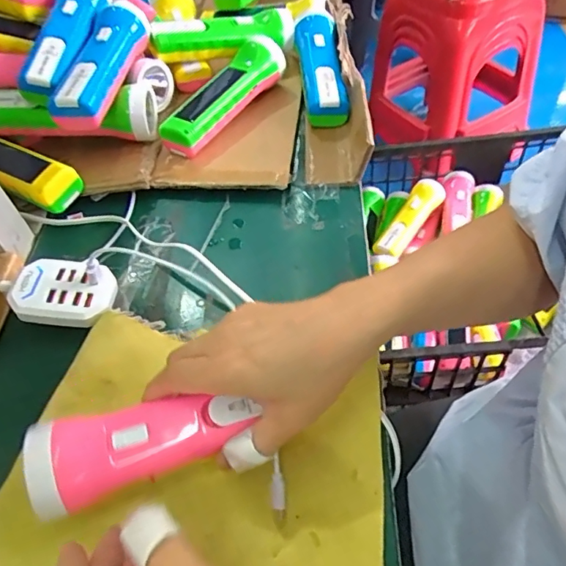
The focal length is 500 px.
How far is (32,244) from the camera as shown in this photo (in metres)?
0.455

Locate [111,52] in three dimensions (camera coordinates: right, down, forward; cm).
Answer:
(-16.2, -21.9, 46.9)

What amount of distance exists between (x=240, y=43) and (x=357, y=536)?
0.501 m

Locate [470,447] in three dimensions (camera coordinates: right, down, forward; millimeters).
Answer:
(152, 133, 408)

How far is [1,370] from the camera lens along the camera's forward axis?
1.236ft

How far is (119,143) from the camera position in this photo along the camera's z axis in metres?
0.499

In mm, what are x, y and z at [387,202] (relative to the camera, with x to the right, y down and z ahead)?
(185, -143, 884)

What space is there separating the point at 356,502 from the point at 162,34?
47.8 cm

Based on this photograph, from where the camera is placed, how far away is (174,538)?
21.5 cm

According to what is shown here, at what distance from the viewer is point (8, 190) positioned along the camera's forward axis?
1.480 ft

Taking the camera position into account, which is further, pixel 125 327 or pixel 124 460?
pixel 125 327

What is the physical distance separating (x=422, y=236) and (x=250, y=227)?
450 mm

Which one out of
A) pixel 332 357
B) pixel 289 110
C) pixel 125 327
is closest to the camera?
pixel 332 357

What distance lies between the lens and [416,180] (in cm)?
88.3

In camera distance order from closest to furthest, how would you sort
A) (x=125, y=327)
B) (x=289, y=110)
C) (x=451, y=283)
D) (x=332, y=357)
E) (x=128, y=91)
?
(x=332, y=357) → (x=451, y=283) → (x=125, y=327) → (x=128, y=91) → (x=289, y=110)

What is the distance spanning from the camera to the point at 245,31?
557mm

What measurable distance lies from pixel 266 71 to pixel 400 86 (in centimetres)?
119.7

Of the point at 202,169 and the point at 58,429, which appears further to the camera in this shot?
the point at 202,169

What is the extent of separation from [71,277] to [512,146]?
743mm

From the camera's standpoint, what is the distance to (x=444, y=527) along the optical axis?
0.414 meters

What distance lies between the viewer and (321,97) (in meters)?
0.490

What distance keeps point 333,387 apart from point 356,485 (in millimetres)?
70

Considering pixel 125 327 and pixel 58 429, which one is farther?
pixel 125 327
